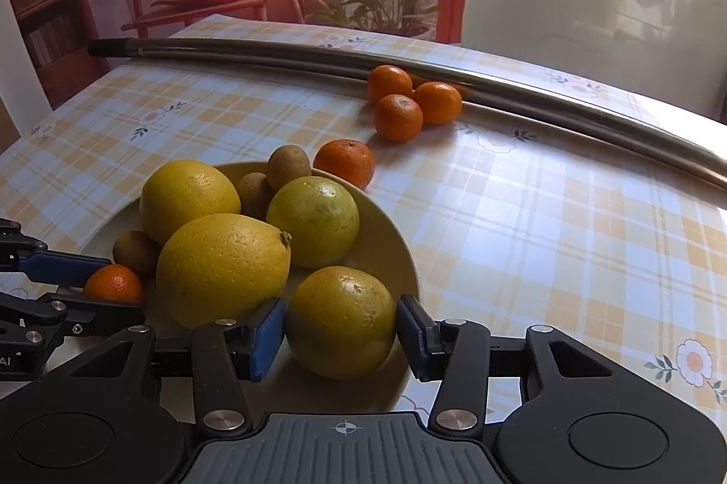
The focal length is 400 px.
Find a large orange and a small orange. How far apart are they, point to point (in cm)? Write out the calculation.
Large orange: at (440, 102), depth ≈ 29.6 cm
Small orange: at (348, 160), depth ≈ 24.4 cm
Gap in the image plane ≈ 9.0 cm
Depth gap = 29.6 − 24.4 = 5.2 cm
Straight-line distance = √(gap in the image plane² + depth gap²) = √(9.0² + 5.2²) = 10.4 cm
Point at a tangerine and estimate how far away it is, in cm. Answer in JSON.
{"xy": [116, 281], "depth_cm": 17.9}
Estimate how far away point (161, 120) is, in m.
0.35
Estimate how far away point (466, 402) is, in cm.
6.2
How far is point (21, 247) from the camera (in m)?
0.16
